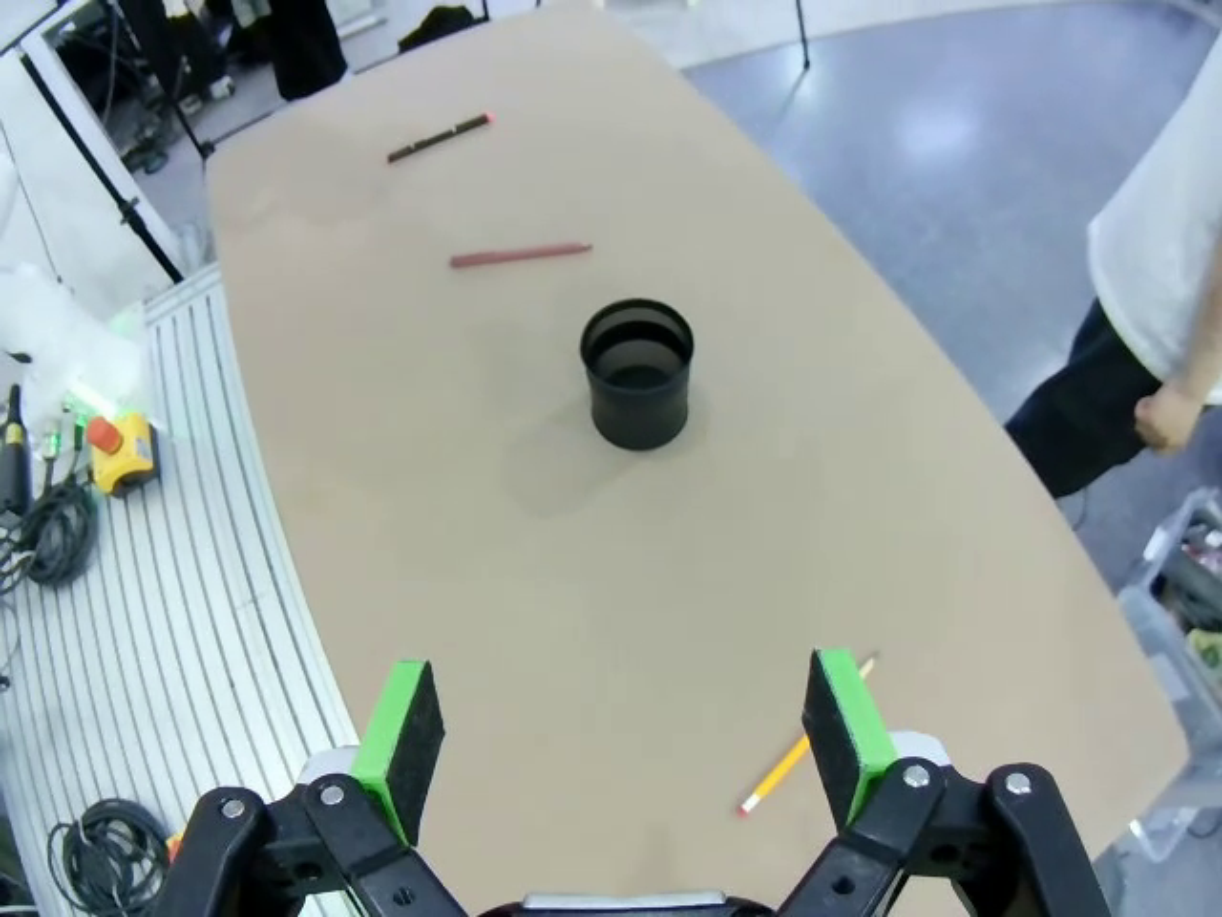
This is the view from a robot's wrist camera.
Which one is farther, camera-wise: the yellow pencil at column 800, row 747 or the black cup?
the black cup
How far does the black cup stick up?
9.5 centimetres
